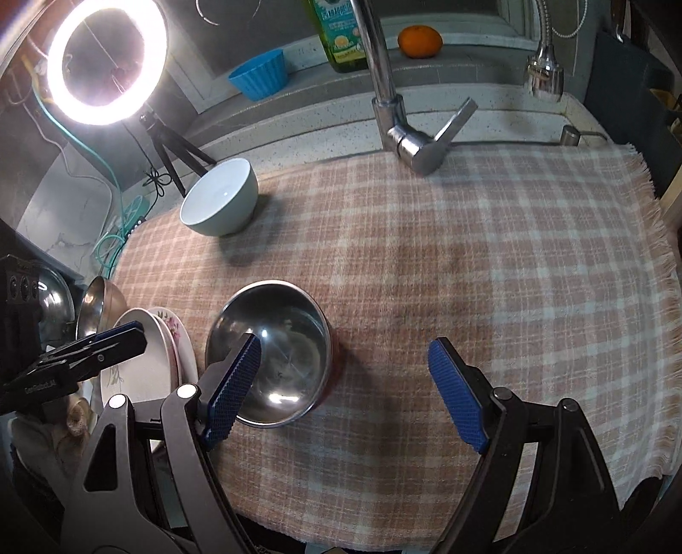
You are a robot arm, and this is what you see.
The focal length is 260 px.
the checked cloth at (469, 255) depth (from camera) - 21.8cm
Euclidean distance the small steel bowl at (273, 353) to the checked cloth at (469, 255) - 19.5cm
true distance the spot at pixel (444, 430) to the spot at pixel (400, 368) - 6.5cm
